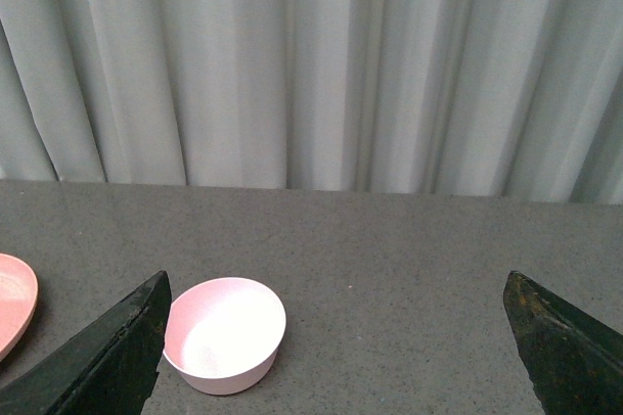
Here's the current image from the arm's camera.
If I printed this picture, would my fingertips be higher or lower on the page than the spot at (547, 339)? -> Higher
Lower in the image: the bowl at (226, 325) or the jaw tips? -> The bowl at (226, 325)
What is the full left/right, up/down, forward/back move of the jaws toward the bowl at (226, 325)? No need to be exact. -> Left by 85 mm, down by 282 mm, forward by 235 mm
